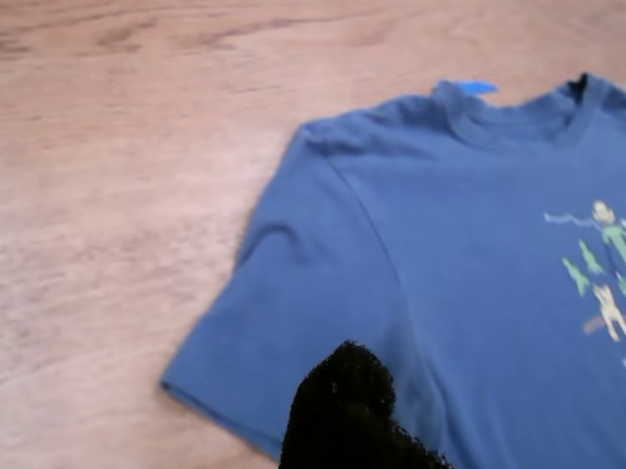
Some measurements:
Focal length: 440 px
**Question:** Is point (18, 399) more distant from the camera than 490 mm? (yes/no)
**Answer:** No

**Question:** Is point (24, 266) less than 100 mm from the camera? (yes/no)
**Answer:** No

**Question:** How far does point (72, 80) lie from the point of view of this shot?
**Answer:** 315 mm

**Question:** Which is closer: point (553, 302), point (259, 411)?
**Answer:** Point (259, 411)

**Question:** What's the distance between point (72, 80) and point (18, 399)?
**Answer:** 222 mm

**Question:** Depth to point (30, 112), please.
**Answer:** 298 mm

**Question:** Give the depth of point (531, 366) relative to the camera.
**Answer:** 315 mm

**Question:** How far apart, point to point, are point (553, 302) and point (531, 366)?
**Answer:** 57 mm

